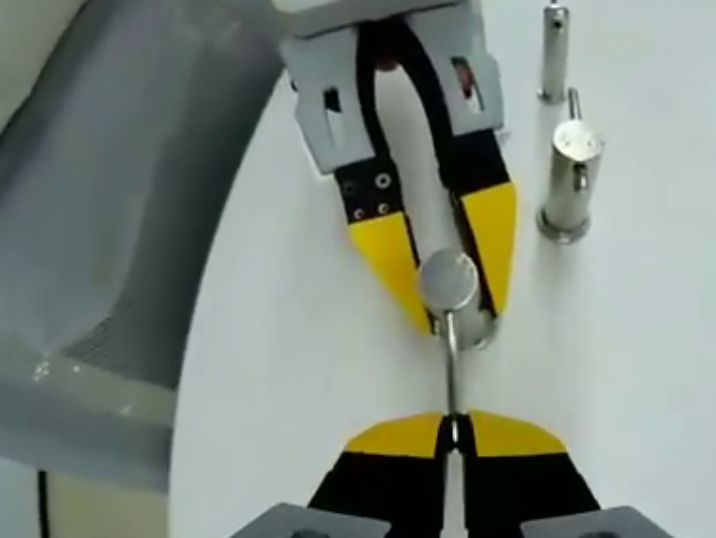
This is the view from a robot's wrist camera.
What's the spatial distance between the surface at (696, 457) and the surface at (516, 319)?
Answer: 11.0 centimetres
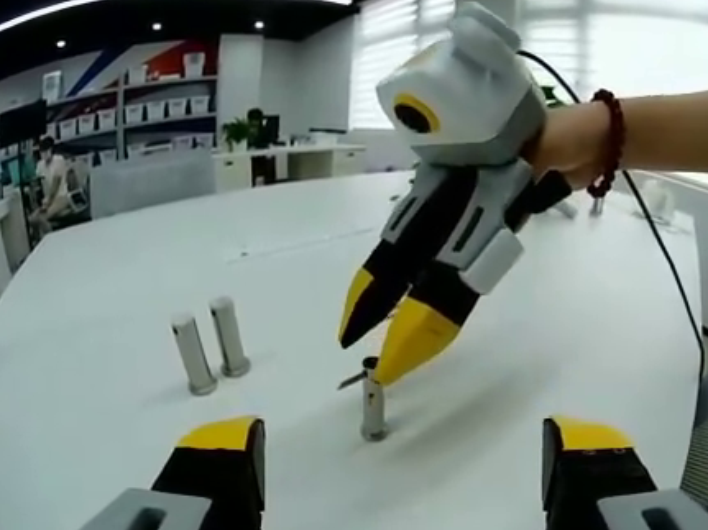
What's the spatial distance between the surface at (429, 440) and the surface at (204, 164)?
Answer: 108.0 centimetres
